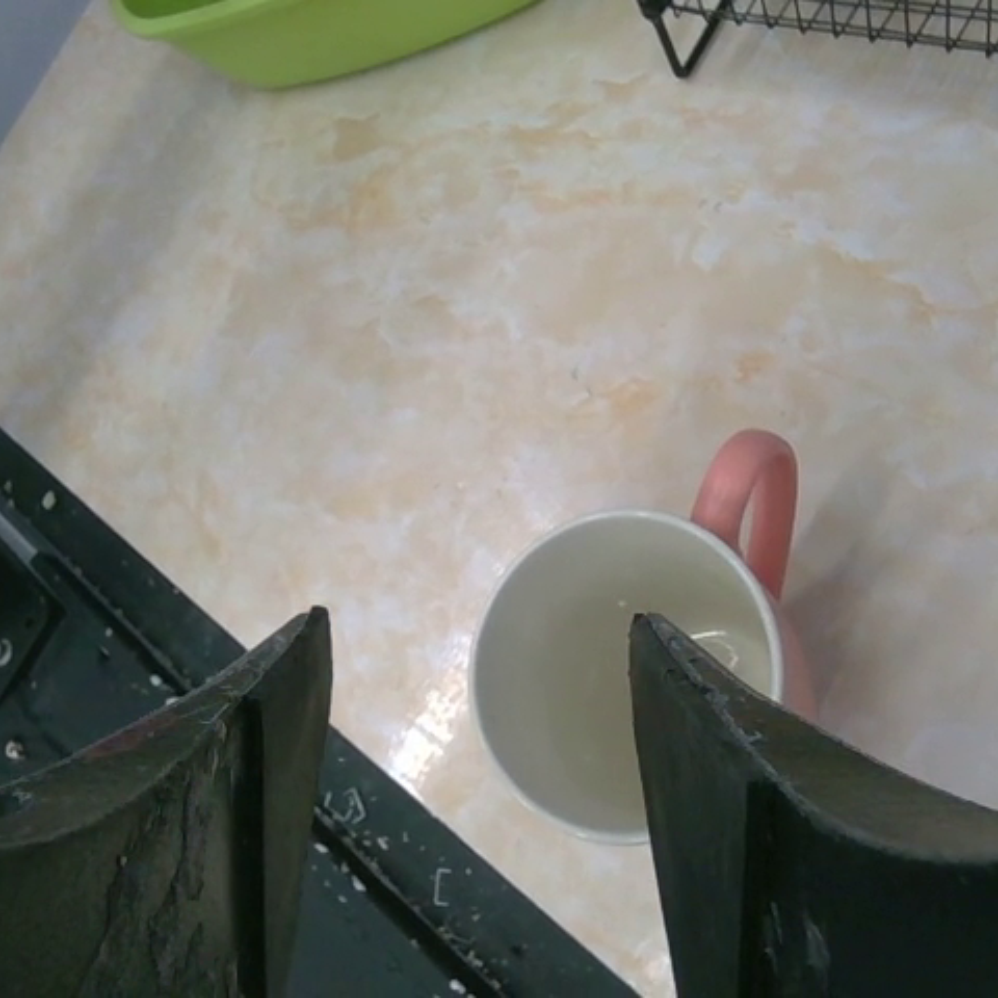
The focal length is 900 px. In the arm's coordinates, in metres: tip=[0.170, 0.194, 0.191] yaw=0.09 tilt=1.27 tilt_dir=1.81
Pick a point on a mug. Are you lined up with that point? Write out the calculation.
Mug: pixel (599, 647)
Going straight down, the gripper lands at: (728, 739)
Gap right in the picture ≈ -0.023 m
Gap up in the picture ≈ 0.022 m
Picture right, in the arm's axes = (cos(yaw), sin(yaw)) = (cos(0.09), sin(0.09)) = (0.996, 0.090)
Picture up, in the arm's axes = (-sin(yaw), cos(yaw)) = (-0.090, 0.996)
Move = gap right × picture right + gap up × picture up = -0.023 × (0.996, 0.090) + 0.022 × (-0.090, 0.996) = (-0.025, 0.020) m
New position = tip + move = (0.170, 0.194) + (-0.025, 0.020) = (0.145, 0.214) m
Length of the move = √((-0.025)² + 0.020²) = 0.032 m
Lined up (within 0.02 m)? 0.032 ≥ 0.02, so no
